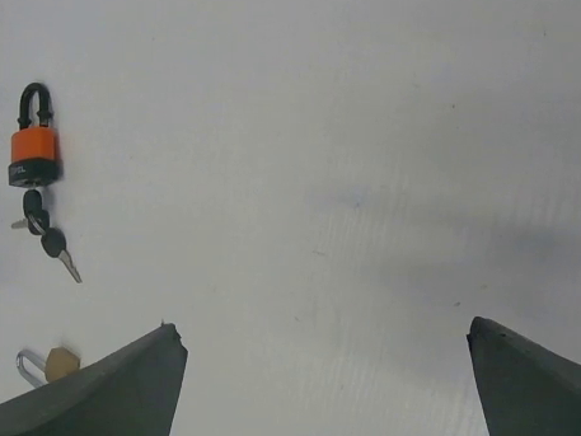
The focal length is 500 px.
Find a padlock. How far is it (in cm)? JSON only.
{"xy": [33, 167], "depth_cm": 38.0}
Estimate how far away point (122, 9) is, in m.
0.353
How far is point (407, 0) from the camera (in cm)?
25.7
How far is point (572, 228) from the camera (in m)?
0.229
